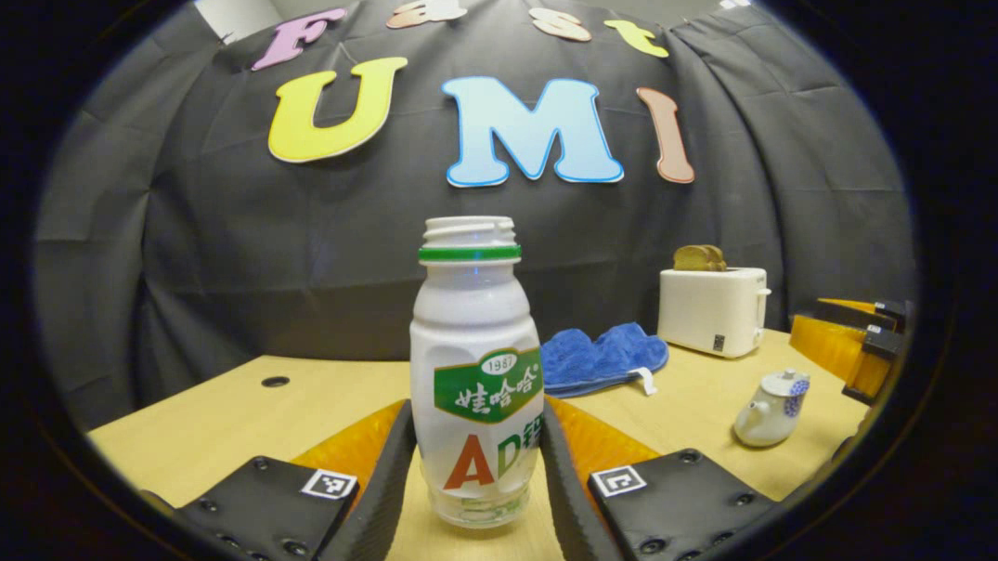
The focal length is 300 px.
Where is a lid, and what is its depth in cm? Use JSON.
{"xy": [462, 237], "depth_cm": 10.1}
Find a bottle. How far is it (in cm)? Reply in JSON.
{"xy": [474, 337], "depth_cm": 9.4}
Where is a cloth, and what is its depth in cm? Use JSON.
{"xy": [586, 365], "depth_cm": 39.9}
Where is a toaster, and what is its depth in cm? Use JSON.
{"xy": [710, 300], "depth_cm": 40.4}
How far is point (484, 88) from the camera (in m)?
0.551
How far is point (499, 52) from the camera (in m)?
0.558
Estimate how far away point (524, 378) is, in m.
0.101
